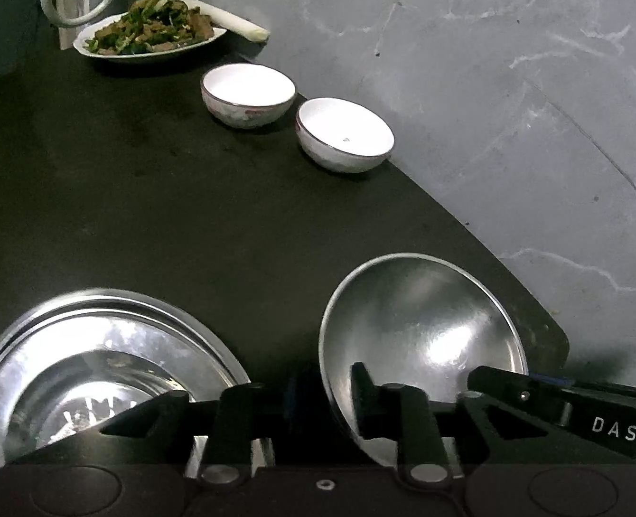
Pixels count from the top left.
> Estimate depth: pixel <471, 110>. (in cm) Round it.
26
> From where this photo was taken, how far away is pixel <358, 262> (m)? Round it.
0.25
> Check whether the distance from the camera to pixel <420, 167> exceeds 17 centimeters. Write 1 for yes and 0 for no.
1
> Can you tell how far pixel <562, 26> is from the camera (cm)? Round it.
17
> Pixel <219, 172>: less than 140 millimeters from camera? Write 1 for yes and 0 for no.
0
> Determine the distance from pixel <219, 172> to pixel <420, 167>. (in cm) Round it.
18
